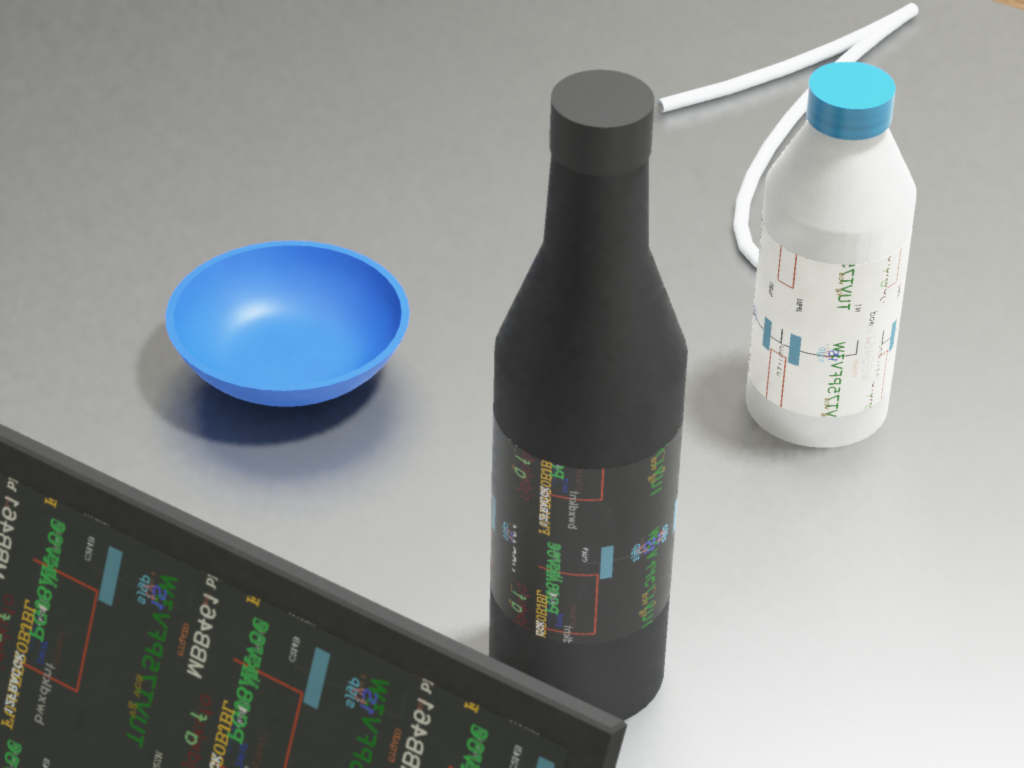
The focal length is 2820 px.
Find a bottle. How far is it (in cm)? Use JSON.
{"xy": [589, 418], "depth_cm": 85.3}
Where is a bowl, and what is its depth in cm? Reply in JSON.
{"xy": [287, 321], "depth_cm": 109.9}
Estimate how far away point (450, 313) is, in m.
1.111
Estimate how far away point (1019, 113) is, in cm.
122.7
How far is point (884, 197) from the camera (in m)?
0.990
